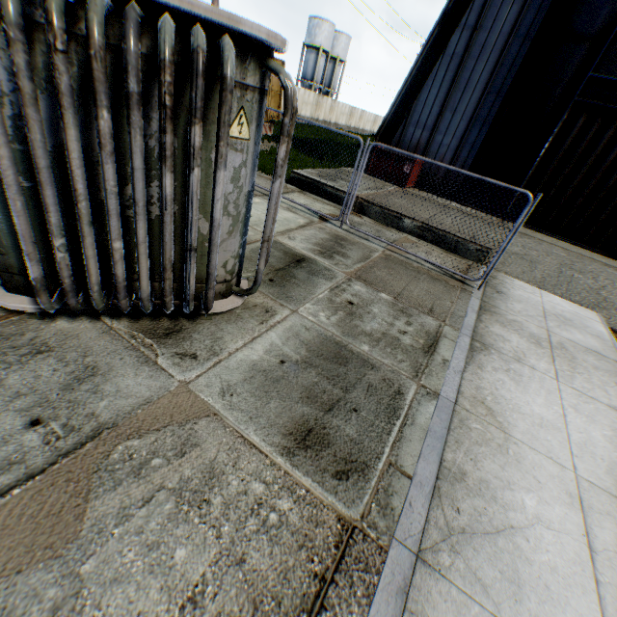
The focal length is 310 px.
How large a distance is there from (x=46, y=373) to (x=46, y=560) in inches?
61.5

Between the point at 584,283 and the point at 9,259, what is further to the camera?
the point at 584,283

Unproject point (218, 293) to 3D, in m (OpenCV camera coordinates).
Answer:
(-1.16, -0.19, 3.96)

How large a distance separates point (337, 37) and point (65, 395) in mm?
64282

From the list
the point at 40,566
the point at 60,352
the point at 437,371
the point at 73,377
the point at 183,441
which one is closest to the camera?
the point at 40,566

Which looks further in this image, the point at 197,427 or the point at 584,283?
the point at 584,283

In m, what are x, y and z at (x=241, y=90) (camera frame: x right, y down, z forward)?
(-0.60, -1.97, 2.78)

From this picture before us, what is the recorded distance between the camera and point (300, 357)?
380 cm

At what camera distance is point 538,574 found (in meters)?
2.43

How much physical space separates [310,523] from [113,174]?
3.06 m

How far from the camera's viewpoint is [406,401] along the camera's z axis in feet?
11.9

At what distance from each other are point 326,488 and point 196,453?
112cm

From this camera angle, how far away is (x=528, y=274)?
871 cm

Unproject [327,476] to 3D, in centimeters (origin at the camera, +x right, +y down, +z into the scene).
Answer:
(16, 145, 265)

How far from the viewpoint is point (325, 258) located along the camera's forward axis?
253 inches

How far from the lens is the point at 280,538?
2.20m

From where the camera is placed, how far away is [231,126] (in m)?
2.91

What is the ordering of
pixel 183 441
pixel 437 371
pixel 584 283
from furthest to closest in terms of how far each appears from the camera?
pixel 584 283 > pixel 437 371 > pixel 183 441

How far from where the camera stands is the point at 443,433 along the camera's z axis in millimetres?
3361

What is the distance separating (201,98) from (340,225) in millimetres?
6233

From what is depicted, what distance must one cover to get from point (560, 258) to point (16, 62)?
40.5ft

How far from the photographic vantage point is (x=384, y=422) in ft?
10.8

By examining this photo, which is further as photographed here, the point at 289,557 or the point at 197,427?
the point at 197,427
